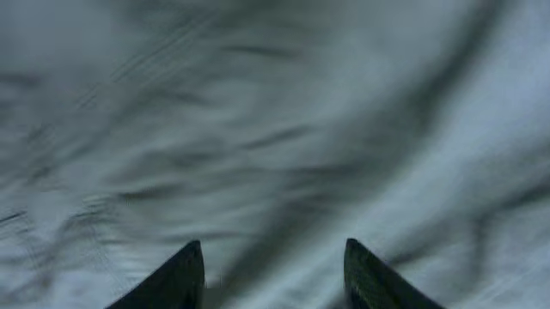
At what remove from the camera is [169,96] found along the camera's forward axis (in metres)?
0.154

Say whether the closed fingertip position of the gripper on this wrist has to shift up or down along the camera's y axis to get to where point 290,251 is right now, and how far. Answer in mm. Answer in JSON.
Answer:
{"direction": "down", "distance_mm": 29}

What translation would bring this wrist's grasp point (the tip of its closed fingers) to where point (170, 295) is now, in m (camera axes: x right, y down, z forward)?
(-0.024, 0.000, -0.029)

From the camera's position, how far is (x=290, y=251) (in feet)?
0.597

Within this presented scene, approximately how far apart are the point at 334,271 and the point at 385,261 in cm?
3.3

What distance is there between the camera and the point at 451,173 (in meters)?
0.157

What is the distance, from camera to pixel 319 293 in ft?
0.633

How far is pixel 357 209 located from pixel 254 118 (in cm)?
8.3

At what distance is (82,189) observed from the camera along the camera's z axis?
0.178m

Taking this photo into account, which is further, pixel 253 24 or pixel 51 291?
pixel 51 291

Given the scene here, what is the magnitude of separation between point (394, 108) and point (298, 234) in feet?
0.311

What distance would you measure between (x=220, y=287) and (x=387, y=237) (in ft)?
0.392

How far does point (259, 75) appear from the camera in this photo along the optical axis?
5.79 inches

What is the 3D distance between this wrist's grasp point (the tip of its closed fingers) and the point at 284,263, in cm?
9.8

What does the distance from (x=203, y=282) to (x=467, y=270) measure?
0.174 meters

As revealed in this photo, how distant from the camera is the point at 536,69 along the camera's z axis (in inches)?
5.36

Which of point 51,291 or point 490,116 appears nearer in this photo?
point 490,116

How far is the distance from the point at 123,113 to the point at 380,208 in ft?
0.527

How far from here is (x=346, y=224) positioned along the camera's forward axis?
0.173 meters

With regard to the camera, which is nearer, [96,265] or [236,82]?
[236,82]

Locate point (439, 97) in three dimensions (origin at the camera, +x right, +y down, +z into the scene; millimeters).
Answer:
(85, -30, 144)

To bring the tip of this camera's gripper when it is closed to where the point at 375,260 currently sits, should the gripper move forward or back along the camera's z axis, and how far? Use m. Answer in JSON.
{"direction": "back", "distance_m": 0.020}

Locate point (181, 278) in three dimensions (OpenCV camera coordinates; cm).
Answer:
(-2.5, 3.3, 7.3)

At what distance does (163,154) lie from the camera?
0.545 ft

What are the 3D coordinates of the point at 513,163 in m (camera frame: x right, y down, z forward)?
(0.131, 0.005, 0.152)
